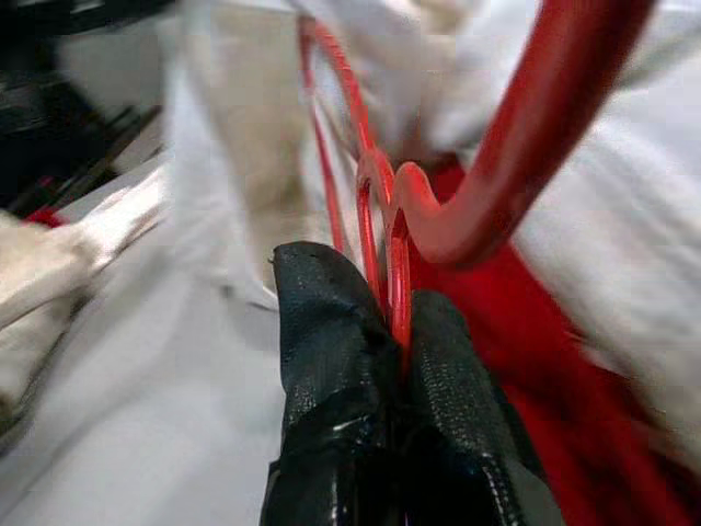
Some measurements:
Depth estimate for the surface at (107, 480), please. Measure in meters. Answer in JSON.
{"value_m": 0.250}
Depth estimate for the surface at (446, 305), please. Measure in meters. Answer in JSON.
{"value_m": 0.080}
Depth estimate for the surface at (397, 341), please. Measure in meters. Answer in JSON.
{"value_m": 0.072}
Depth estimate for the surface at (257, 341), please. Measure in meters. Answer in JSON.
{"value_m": 0.267}
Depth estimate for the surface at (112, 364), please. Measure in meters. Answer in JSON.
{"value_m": 0.344}
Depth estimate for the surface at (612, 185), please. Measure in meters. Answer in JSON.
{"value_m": 0.124}
